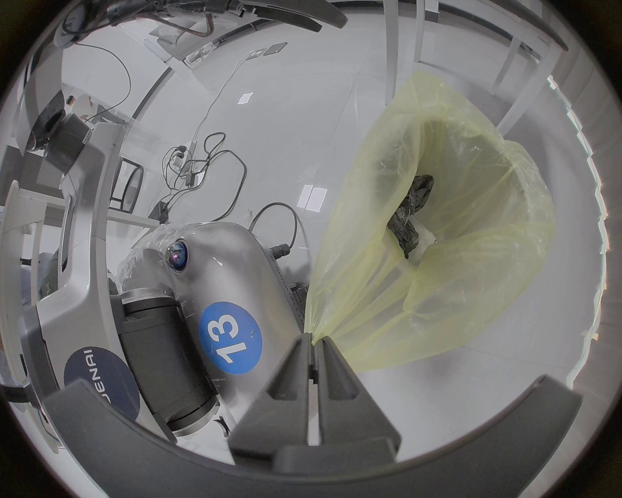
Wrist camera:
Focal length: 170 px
<question>Find the distance between the spot at pixel (286, 138) and the camera.</question>
<answer>49.7 centimetres</answer>
<question>Estimate the distance between the camera and the spot at pixel (339, 124).</question>
<answer>44.8 centimetres</answer>
<question>For my depth test, please say which of the spot at pixel (236, 110) and the spot at pixel (192, 251) is the farther object.</question>
<answer>The spot at pixel (236, 110)</answer>
<question>What depth does the camera see the spot at pixel (302, 224) at?</question>
<answer>44.4 centimetres</answer>
<question>depth of the spot at pixel (239, 137) relative to the spot at pixel (254, 355), how much more</question>
<answer>38.9 centimetres</answer>
<question>From the spot at pixel (302, 224), how far is the spot at pixel (254, 355)?</question>
<answer>33.4 centimetres</answer>
<question>What is the distance between the spot at pixel (192, 251) and the spot at pixel (286, 138), measured point to point?</question>
<answer>47.8 centimetres</answer>
